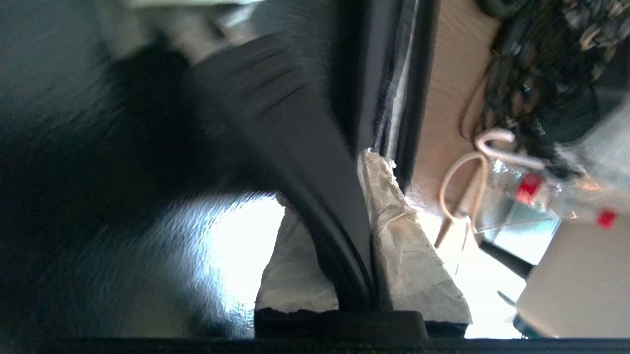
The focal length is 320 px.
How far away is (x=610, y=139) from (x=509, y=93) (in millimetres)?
157

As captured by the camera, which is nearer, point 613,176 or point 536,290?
point 613,176

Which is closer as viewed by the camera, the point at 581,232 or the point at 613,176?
the point at 613,176

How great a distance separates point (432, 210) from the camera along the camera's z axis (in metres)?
0.599

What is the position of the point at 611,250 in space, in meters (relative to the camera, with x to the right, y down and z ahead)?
(0.587, 0.139, 0.624)

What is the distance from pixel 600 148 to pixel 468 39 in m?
0.265

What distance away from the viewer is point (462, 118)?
53.1 cm

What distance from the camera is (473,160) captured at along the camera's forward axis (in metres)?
0.609

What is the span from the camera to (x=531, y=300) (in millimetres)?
704

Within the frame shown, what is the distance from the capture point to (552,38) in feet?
1.660

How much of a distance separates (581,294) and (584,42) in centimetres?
48.8

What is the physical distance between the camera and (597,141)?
48.2 cm

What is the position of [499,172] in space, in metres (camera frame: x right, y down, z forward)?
(0.366, -0.014, 0.628)

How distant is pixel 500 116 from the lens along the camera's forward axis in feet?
1.852

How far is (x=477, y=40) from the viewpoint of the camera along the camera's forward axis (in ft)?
1.523

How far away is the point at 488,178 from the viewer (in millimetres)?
649

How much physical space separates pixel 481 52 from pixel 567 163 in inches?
9.07

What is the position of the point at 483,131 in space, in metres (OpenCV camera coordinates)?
(0.305, -0.088, 0.574)

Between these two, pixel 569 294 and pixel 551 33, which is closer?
pixel 551 33

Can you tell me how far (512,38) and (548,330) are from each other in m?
0.604

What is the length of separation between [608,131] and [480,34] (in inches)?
9.61
